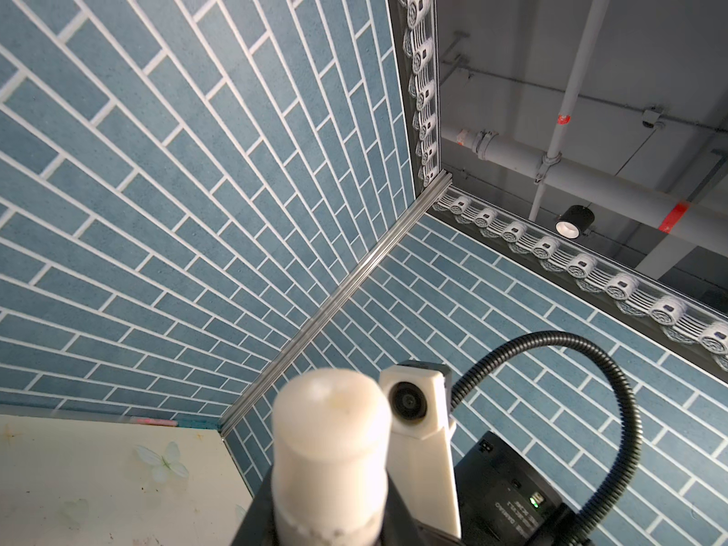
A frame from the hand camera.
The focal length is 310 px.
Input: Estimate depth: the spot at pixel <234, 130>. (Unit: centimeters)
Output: approx. 45.4 cm
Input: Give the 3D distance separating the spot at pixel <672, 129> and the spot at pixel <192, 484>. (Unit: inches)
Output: approx. 136.5 in
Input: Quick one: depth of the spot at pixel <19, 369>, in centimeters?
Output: approx. 38.0 cm
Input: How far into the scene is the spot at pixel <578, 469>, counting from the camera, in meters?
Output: approx. 0.611 m
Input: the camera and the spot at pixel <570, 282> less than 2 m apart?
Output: yes
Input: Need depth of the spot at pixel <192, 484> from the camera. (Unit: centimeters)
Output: approx. 54.2 cm
